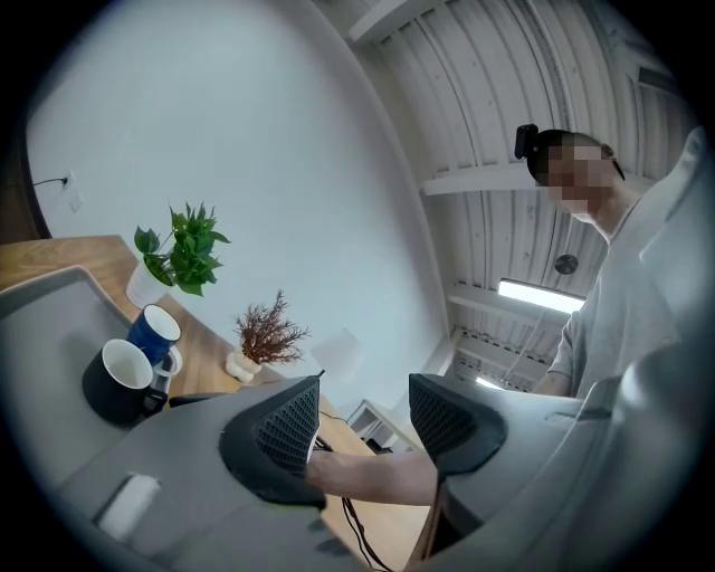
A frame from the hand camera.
Prompt: How much more depth does pixel (496, 312) have than pixel (399, 152)? Measure in feet.
Response: 2.0 feet.

Prompt: How far away does pixel (482, 234) sit from the point where this was shot? Measure in feet.
Response: 5.5 feet.

Prompt: From the camera, how far is pixel (359, 158)? Measure in feet.
Response: 3.9 feet.

Prompt: Which is nearest the camera out of pixel (478, 371) and pixel (339, 169)?
Response: Pixel (339, 169).

Prompt: So how far away from us is pixel (476, 303) in this picture? Measure in feet.
Response: 6.9 feet.

